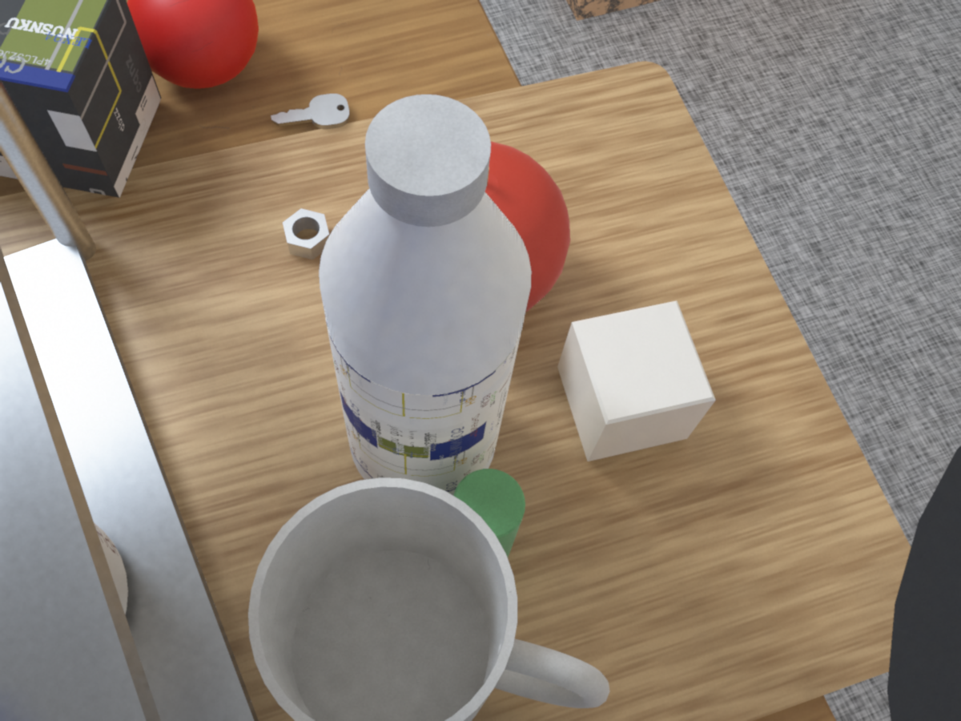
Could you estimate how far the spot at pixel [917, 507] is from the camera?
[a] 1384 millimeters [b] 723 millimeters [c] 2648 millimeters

a

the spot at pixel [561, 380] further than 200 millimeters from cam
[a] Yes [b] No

a

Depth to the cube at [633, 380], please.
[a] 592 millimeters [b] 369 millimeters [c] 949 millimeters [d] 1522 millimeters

b

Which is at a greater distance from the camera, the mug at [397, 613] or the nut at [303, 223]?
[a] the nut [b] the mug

a

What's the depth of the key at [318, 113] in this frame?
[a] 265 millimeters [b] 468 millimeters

b

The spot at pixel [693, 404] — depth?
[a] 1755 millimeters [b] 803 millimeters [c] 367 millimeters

c

